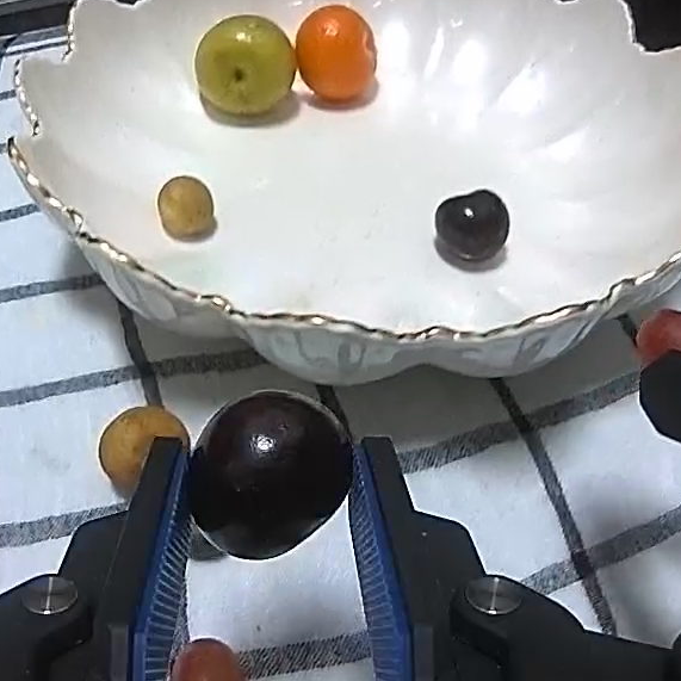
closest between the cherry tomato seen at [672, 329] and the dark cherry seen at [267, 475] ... The dark cherry.
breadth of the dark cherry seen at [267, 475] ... 28 millimetres.
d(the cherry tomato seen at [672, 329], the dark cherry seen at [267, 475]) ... 92 millimetres.
